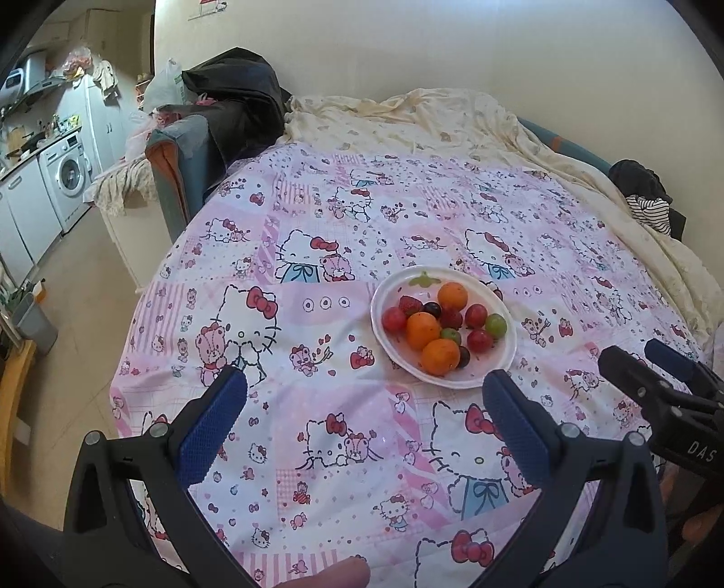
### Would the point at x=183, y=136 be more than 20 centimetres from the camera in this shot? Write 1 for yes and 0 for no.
1

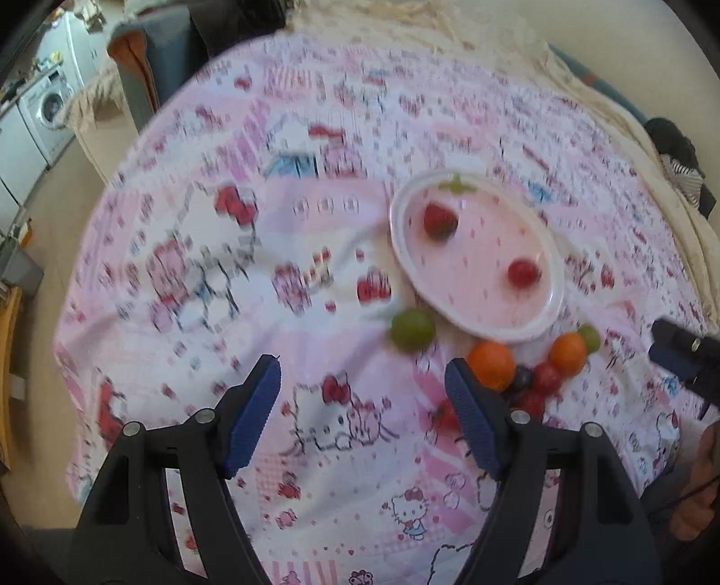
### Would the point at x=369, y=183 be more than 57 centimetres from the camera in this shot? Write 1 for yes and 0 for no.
0

